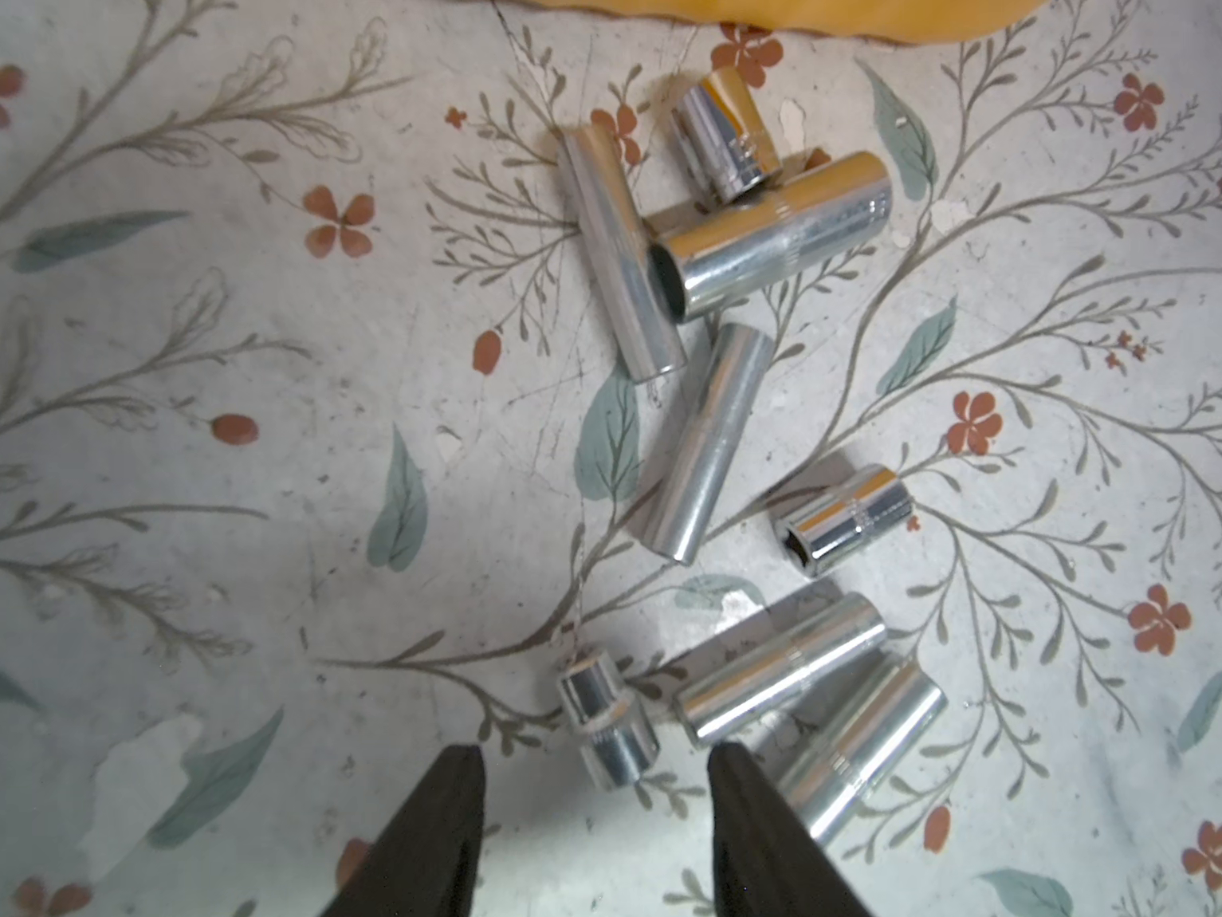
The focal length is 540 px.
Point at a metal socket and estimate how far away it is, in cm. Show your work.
Location: (742, 352)
Edges: (664, 555), (752, 327)
Apparent size = sqrt((752 - 664)^2 + (555 - 327)^2) = 244 px
True size ≈ 4.8 cm
Distance from the camera = focal length * true size / apparent size = 540 * 4.8 / 244 = 10.6 cm
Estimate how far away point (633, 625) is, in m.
0.11
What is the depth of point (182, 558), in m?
0.10
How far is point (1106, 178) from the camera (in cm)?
13.2
